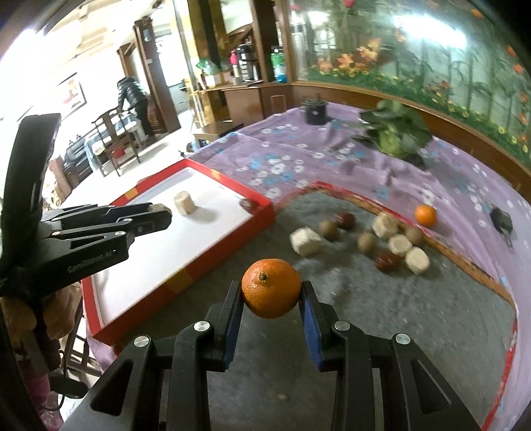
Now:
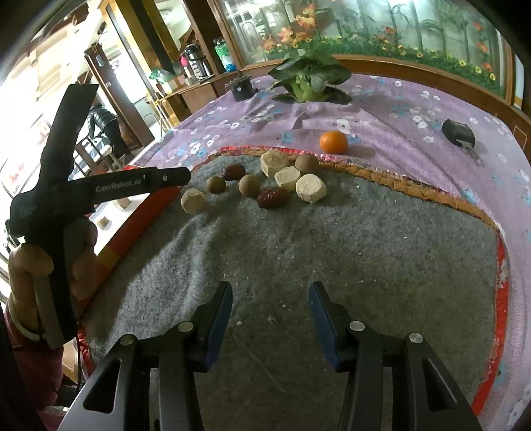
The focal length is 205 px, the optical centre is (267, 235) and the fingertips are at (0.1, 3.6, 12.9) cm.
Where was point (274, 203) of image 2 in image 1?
[390, 267]
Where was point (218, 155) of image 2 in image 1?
[315, 189]
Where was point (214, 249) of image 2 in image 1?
[337, 302]
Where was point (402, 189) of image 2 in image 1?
[470, 273]
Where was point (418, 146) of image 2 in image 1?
[476, 230]
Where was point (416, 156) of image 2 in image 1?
[476, 240]
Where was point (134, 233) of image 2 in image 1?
[220, 257]
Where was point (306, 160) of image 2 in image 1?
[418, 235]
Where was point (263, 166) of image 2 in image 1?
[378, 226]
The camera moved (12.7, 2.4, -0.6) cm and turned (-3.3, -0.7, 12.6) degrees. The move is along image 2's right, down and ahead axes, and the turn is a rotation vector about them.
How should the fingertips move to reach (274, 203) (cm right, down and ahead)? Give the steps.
In image 1: (390, 267)
Lens distortion: too large to triangulate
Estimated depth ≈ 18.9 cm
Right of the camera = (x − centre x) × depth ÷ focal length = (274 − 267) × 18.9 ÷ 205 = 0.6 cm
Down from the camera = (y − centre y) × depth ÷ focal length = (203 − 235) × 18.9 ÷ 205 = -3.0 cm
From the fingertips = (right, down, depth) − fingertips = (0.6, -3.0, 18.9) − (0.1, 3.6, 12.9) = (0.5, -6.6, 6.0) cm
Between the fingers? no
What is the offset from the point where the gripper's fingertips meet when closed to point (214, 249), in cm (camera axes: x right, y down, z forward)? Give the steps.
In image 1: (337, 302)
Lens distortion: small
With the camera's turn undone = (337, 302) rotated by (3.3, 0.7, -12.6) degrees = (350, 273)
Disparity in x = 350 − 214 = 136 px
Pixels from centre = 350 − 267 = 83 px
Depth = (focal length × move right − pixels from centre × move ahead) ÷ disparity = (205 × 12.7 − 83 × (-0.6)) ÷ 136 = (2603.5 − (-49.8)) ÷ 136 = 2653.3 ÷ 136 = 19.5 cm
Right of the camera ≈ -5.2 cm
Down from the camera ≈ 1.3 cm
From the fingertips = (right, down, depth) − fingertips = (-5.2, 1.3, 19.5) − (0.1, 3.6, 12.9) = (-5.3, -2.3, 6.6) cm
Between the fingers? no
